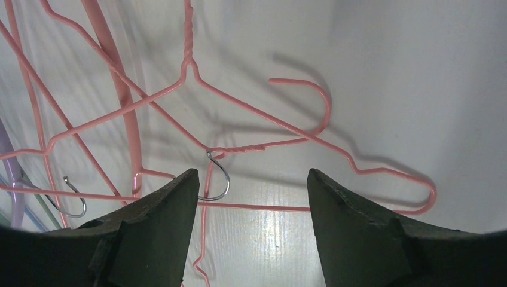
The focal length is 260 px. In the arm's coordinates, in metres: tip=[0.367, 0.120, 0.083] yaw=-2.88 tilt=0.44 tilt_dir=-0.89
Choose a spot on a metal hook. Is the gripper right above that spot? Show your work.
Metal hook: pixel (228, 179)
Spot straight below the gripper: (269, 122)
Offset right in the picture ≈ -0.038 m
Offset up in the picture ≈ -0.060 m
Picture right, in the arm's axes = (cos(yaw), sin(yaw)) = (cos(-2.88), sin(-2.88)) = (-0.966, -0.259)
Picture up, in the arm's axes = (-sin(yaw), cos(yaw)) = (0.259, -0.966)
Move = offset right × picture right + offset up × picture up = -0.038 × (-0.966, -0.259) + (-0.060) × (0.259, -0.966) = (0.021, 0.068) m
Target = tip + move = (0.367, 0.120) + (0.021, 0.068) = (0.388, 0.188) m
Distance to move = √(0.021² + 0.068²) = 0.071 m
Lined up (within 0.02 m)? 0.071 ≥ 0.02, so no
